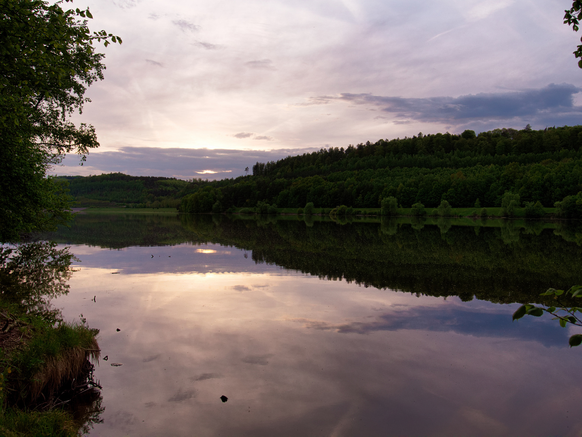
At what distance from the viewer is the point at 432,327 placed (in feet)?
39.9

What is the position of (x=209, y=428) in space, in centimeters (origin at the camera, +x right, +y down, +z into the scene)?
(-143, 370, 685)

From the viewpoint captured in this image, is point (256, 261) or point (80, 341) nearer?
point (80, 341)

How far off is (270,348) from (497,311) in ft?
29.3

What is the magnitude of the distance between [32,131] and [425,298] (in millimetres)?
19571

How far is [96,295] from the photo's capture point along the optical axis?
15586 millimetres

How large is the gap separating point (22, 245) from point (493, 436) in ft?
110

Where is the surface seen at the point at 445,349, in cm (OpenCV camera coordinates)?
(416, 353, 1046)

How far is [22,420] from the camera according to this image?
589 cm

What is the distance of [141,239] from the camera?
130 ft

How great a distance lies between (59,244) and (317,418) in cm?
3358

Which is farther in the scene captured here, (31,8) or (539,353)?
(539,353)

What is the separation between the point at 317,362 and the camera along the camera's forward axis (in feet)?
30.8

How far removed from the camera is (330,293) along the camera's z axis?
54.2 feet

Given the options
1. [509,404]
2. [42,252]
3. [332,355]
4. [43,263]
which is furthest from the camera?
[42,252]

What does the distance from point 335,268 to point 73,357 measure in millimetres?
16322

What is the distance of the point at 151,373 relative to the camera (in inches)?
349

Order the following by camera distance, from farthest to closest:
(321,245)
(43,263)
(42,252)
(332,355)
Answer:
(321,245) > (42,252) > (43,263) > (332,355)

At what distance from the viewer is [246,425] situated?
6.90 m

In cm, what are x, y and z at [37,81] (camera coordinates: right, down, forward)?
(-500, -269, 764)

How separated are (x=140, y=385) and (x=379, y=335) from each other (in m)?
6.61

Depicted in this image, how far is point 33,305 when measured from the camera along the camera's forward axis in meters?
13.2

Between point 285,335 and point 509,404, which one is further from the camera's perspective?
point 285,335
